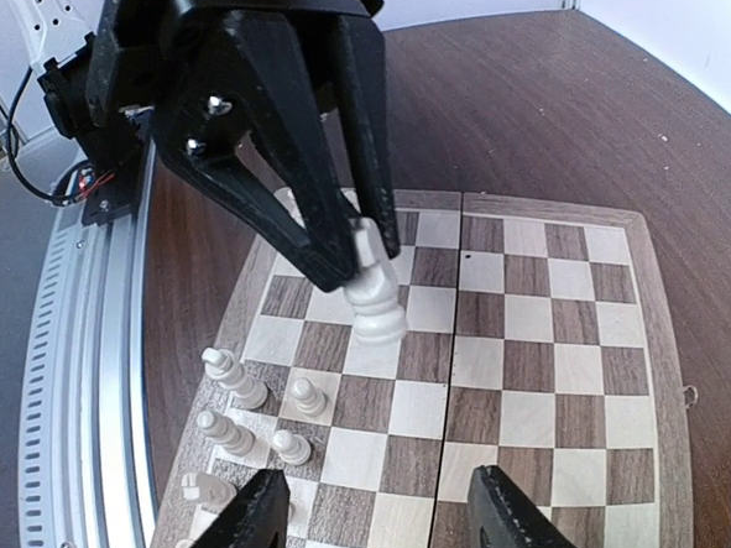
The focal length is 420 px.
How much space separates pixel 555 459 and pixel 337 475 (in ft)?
0.364

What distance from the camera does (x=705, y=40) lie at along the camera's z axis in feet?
1.278

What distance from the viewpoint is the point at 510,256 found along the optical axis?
0.258m

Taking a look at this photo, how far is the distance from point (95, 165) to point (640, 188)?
0.546 meters

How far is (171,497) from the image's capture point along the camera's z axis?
0.629ft

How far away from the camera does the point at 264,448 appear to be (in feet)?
0.675

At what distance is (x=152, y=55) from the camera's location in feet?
0.312

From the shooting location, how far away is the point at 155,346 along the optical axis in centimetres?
27.7

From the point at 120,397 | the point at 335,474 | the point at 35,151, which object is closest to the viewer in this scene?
the point at 335,474

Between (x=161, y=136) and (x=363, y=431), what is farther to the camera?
(x=363, y=431)

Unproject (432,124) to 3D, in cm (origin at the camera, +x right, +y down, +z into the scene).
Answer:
(6.5, -14.6, 39.1)

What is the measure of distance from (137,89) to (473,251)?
21.4 centimetres

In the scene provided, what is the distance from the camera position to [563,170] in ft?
1.103

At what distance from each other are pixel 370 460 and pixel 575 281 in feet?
0.538

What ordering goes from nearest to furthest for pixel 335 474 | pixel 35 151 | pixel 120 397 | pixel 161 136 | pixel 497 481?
1. pixel 497 481
2. pixel 161 136
3. pixel 335 474
4. pixel 120 397
5. pixel 35 151

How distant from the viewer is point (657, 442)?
17.7 centimetres

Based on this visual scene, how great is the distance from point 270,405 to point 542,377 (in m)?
0.150

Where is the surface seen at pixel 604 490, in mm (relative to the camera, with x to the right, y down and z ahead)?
(120, 110, 169)

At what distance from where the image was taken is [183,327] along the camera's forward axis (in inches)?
11.20

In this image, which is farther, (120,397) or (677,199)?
(677,199)

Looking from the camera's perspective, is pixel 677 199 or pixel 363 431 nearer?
pixel 363 431

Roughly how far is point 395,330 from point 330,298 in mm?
133

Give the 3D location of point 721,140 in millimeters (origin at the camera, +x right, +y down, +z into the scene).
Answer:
(414, -153, 347)
